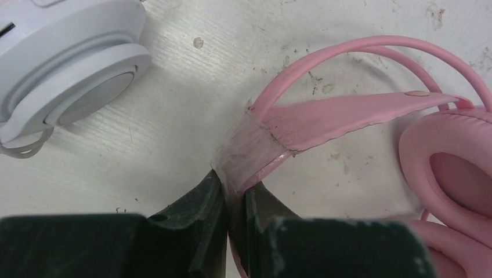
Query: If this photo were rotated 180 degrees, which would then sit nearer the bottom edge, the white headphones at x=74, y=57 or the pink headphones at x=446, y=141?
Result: The white headphones.
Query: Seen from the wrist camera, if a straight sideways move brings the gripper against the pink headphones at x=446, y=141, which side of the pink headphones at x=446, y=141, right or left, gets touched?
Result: Left.
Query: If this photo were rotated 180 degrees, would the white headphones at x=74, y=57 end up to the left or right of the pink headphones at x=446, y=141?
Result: Right.
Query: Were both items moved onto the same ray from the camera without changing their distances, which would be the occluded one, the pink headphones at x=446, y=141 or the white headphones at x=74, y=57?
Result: The pink headphones.
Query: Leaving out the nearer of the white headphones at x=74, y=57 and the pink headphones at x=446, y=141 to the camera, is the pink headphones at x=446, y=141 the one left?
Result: Yes.
